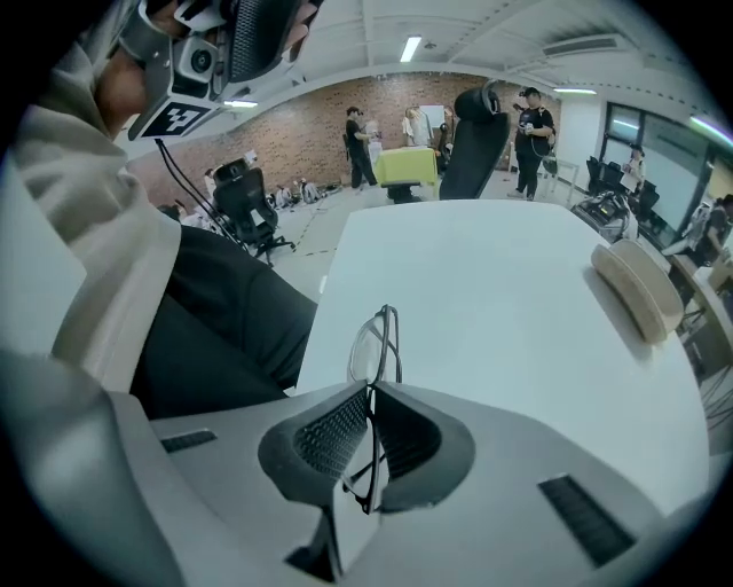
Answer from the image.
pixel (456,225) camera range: 29 centimeters
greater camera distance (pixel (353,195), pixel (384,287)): Pixel (353,195)
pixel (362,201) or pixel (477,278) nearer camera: Pixel (477,278)
